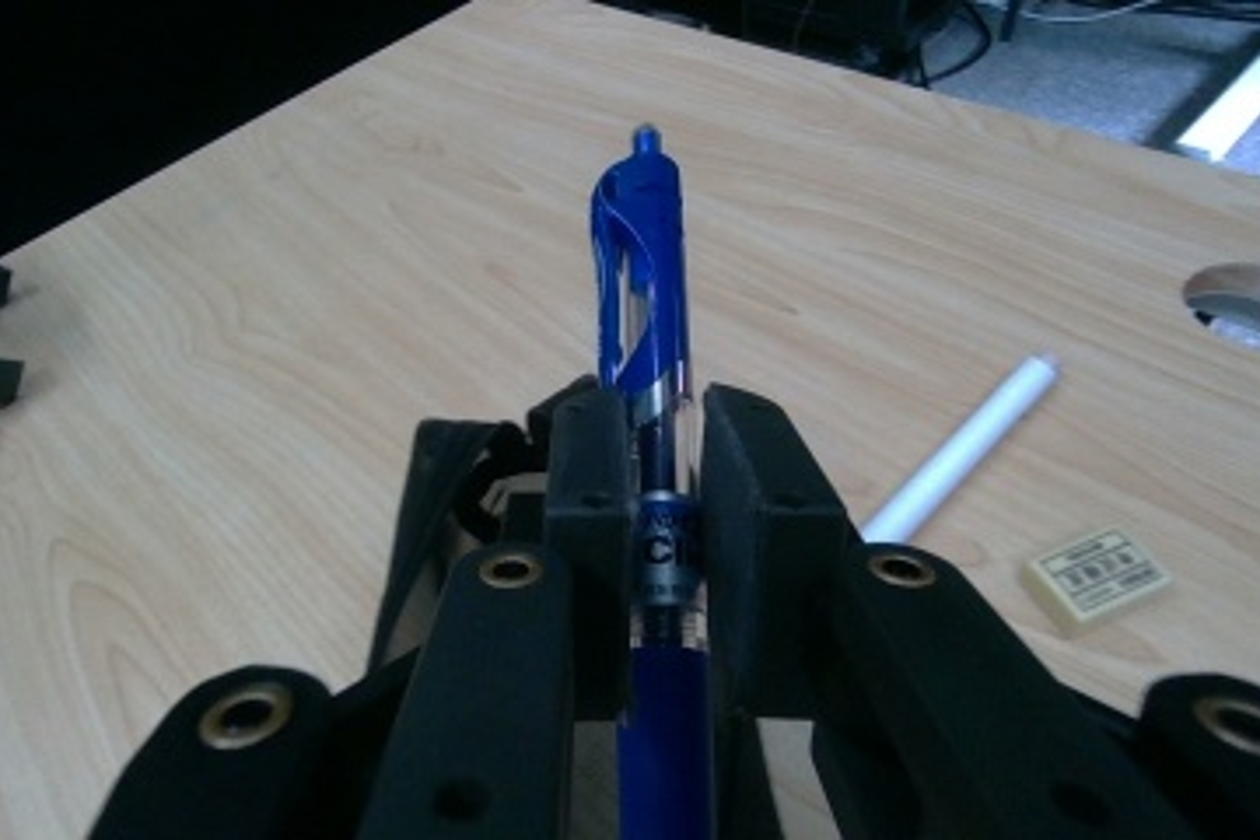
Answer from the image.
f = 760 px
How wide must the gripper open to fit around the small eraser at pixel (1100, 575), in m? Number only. 0.022
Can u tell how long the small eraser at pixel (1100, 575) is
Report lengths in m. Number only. 0.035
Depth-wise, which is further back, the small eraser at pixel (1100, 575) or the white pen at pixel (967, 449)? white pen
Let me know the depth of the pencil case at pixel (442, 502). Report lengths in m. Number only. 0.205
